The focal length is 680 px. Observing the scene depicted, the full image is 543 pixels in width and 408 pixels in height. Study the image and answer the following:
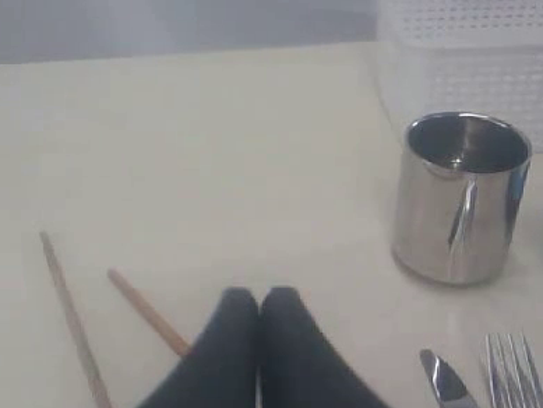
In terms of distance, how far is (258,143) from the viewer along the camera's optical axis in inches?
20.85

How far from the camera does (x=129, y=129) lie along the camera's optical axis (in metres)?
0.548

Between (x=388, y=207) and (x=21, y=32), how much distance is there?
66.2 centimetres

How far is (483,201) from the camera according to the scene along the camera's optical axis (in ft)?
1.158

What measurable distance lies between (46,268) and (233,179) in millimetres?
143

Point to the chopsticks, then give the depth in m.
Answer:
(76, 324), 0.373 m

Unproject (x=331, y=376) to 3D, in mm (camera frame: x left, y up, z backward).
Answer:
(-7, -21, -87)

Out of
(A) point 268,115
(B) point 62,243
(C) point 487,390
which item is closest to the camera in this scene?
(C) point 487,390

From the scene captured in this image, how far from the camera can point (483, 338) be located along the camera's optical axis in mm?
363

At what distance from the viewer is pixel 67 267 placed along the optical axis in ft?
1.349

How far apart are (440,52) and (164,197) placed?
0.209 m

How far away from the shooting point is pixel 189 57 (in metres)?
0.665

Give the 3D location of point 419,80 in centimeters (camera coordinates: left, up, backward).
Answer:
(-10.1, 8.5, -46.8)

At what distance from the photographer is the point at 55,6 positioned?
2.943ft

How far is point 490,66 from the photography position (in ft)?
1.505

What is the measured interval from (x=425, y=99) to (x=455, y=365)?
0.648 ft

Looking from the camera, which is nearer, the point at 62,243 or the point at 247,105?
the point at 62,243

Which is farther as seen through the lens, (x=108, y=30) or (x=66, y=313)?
(x=108, y=30)
